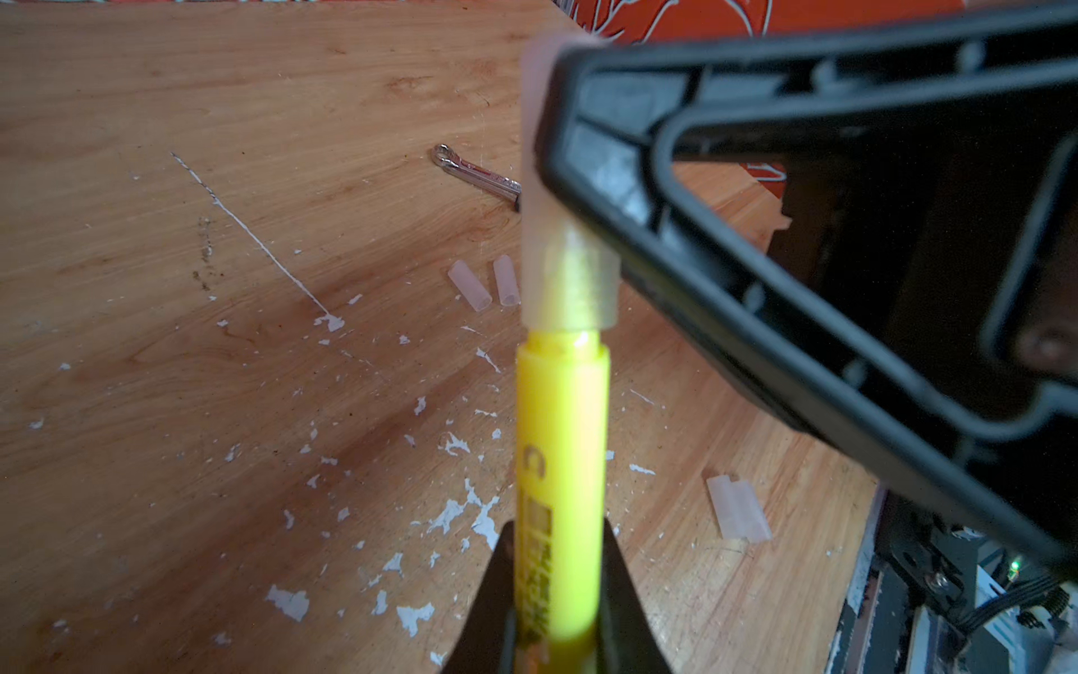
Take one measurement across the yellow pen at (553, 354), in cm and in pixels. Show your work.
Physical size: about 1.4 cm
Endpoints: (517, 354), (609, 355)
Apparent size = sqrt((609 - 517)^2 + (355 - 354)^2) = 92 px
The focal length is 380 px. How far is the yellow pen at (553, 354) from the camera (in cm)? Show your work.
Depth = focal length * physical size / apparent size = 380 * 1.4 / 92 = 5.8 cm
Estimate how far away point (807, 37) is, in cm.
4.8
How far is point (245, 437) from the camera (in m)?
0.199
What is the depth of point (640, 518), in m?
0.240
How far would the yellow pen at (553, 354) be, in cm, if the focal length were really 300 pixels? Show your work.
Depth = focal length * physical size / apparent size = 300 * 1.4 / 92 = 4.6 cm
